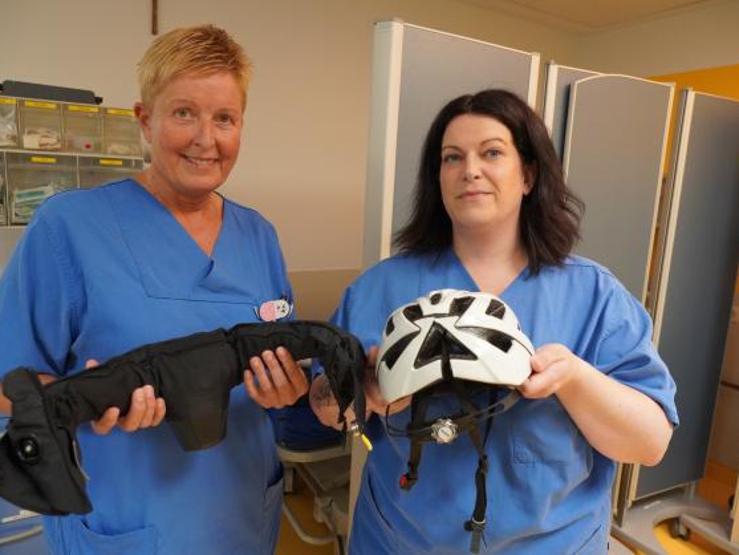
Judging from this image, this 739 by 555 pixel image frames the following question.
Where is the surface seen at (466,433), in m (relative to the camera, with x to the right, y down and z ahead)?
(0.20, 0.31, 1.01)

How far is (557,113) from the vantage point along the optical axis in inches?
72.9

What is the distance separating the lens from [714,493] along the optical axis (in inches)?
120

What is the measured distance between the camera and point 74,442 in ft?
2.60

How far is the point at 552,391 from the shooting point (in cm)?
88

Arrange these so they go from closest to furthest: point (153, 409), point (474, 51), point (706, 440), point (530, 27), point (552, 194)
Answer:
point (153, 409), point (552, 194), point (474, 51), point (706, 440), point (530, 27)

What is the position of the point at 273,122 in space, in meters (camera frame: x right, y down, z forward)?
(-0.57, -0.93, 3.02)

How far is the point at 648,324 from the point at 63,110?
2.28m

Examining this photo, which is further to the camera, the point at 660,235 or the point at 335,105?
the point at 335,105

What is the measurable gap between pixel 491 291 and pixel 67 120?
1978 millimetres

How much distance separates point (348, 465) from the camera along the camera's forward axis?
2621 mm

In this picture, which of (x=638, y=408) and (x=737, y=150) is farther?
(x=737, y=150)

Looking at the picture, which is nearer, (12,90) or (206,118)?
(206,118)

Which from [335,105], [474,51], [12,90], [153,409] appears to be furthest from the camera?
[335,105]

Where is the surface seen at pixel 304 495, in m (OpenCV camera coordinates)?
(-0.36, 1.22, 2.82)

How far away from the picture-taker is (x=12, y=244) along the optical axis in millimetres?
2377

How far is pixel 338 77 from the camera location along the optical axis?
3.19 metres

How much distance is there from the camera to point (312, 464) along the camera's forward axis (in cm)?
262

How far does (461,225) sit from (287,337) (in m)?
0.46

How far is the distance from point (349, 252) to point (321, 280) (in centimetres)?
30

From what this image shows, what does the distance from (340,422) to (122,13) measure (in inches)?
98.3

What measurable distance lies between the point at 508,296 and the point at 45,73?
2.48m

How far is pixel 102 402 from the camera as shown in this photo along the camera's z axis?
2.68 ft
